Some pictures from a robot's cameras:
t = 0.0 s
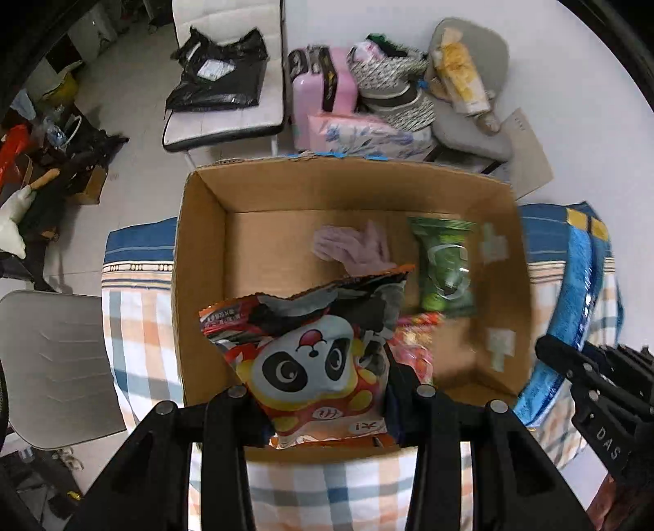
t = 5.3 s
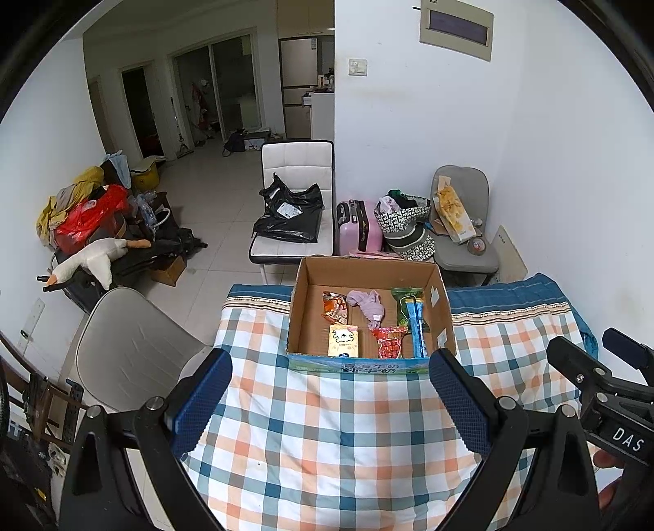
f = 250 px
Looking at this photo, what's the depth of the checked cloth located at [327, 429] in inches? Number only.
16.8
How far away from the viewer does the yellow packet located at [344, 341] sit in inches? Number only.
20.3
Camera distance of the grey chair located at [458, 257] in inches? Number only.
46.5
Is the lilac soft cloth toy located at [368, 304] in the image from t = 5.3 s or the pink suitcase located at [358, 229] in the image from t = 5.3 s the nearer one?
lilac soft cloth toy
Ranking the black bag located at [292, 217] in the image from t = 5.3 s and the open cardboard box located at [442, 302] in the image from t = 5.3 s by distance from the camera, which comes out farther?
black bag
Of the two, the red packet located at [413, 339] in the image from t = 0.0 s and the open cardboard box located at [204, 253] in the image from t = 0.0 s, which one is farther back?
red packet
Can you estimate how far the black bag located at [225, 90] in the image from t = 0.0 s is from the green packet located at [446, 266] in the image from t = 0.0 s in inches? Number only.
32.4
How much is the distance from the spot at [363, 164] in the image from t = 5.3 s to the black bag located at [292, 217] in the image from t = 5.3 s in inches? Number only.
19.0
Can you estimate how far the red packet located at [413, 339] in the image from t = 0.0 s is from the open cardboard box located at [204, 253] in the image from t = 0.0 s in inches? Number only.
9.1
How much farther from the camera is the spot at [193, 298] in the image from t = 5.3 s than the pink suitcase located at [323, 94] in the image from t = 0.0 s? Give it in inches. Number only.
34.5
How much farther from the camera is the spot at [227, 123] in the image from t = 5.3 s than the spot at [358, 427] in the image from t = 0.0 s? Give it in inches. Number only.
135.8
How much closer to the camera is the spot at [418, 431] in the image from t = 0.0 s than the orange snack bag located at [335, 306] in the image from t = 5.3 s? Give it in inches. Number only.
20.4
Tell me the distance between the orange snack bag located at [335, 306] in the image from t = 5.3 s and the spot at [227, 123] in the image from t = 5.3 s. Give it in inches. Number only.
172.4
